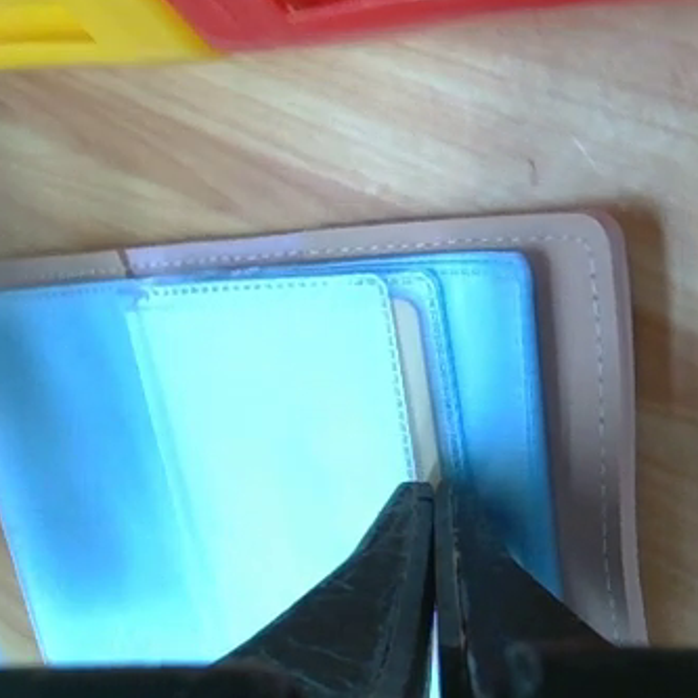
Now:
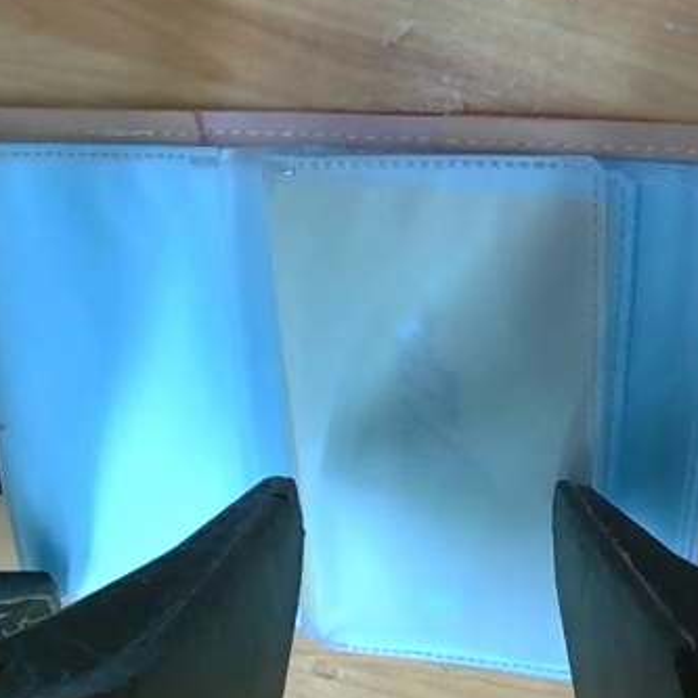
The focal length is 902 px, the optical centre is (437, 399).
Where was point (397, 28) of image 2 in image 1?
[376, 182]
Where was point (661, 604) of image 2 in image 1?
on the gripper
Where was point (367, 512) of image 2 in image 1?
hidden
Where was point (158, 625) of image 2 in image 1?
on the gripper
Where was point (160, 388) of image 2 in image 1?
[166, 482]
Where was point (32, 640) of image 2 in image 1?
on the gripper
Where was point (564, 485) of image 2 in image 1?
moved
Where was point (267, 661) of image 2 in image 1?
on the gripper
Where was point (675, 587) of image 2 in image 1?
on the gripper
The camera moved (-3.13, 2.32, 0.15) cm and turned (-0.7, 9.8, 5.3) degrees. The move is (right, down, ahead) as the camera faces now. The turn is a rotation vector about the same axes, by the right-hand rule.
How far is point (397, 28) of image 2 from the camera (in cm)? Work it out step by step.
In image 1: (376, 182)
Lens distortion: small
With the camera's turn undone = (376, 182) rotated by (0.7, -9.8, -5.3) degrees = (196, 178)
Shift in x = 196 - 397 = -201 px
Pixels from centre = 196 - 437 = -241 px
Depth = (focal length × move right - pixels from centre × move ahead) / shift = (902 × (-3.13) - (-241) × 0.15) / (-201) = (-2823.26 - (-36.15)) / (-201) = -2787.11 / (-201) = 13.9 cm
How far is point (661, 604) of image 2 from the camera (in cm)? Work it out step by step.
In image 1: it moves with the camera, so can't triangulate
Depth ≈ 9.2 cm
